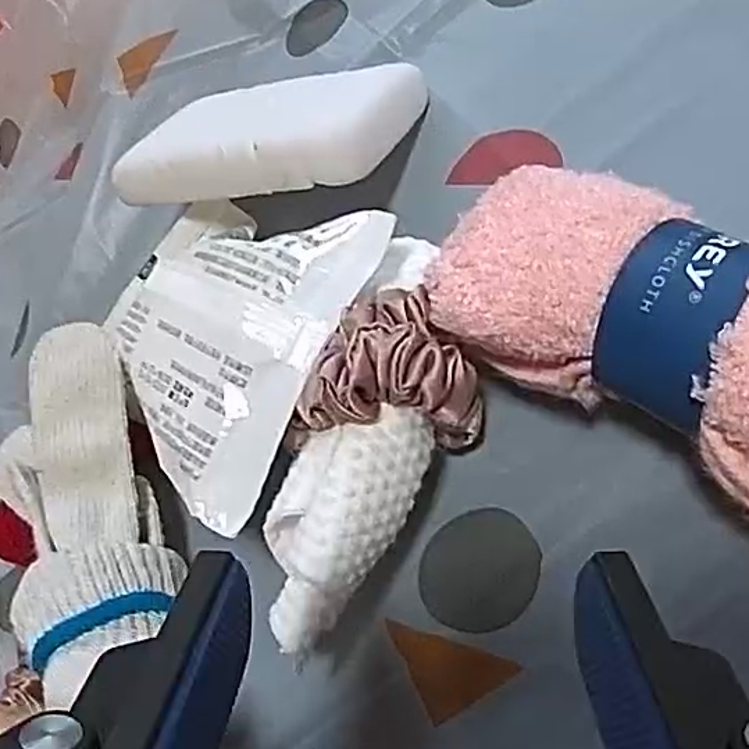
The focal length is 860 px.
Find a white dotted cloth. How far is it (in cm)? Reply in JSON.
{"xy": [355, 499], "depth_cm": 18.3}
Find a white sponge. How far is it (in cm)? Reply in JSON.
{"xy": [278, 138], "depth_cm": 24.9}
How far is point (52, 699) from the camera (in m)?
0.193
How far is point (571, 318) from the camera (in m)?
0.172
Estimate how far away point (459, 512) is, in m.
0.209
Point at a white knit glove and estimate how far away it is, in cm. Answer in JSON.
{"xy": [84, 485], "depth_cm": 23.4}
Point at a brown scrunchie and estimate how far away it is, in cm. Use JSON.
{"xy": [389, 367], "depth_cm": 18.9}
